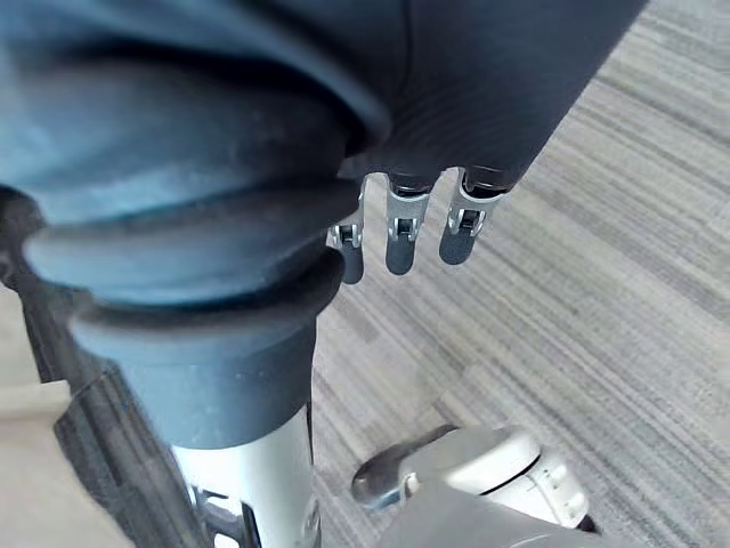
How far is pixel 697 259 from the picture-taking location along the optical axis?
495mm

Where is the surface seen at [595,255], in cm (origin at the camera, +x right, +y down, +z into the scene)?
(36.7, -5.2, 52.9)

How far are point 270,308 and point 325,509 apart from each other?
1.903 ft

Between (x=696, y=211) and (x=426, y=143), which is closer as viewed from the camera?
(x=426, y=143)

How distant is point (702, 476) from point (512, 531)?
0.435 metres

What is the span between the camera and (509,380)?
0.511 meters

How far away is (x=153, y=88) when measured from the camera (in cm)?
4.0

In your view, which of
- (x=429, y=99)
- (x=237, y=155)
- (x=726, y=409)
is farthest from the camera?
(x=726, y=409)

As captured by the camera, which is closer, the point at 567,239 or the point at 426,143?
the point at 426,143

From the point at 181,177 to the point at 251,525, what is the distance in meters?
0.076

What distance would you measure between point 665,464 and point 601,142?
1.610ft

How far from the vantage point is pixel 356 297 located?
1.980 feet

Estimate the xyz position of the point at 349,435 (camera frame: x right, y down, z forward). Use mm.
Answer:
(-12, 233, 547)

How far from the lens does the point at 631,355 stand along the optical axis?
0.484 m

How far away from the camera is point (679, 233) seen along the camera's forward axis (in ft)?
1.672

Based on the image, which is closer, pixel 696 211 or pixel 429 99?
pixel 429 99

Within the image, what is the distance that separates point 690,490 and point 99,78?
0.658 meters

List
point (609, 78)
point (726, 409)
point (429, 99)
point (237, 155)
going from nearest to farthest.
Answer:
point (237, 155), point (429, 99), point (726, 409), point (609, 78)

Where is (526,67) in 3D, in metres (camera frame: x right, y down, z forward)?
(0.032, -0.042, 0.065)

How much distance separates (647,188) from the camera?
0.537 metres

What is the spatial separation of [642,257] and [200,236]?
0.648 metres

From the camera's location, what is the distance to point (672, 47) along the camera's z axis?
58.5 cm

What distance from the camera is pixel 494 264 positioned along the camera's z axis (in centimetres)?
56.2
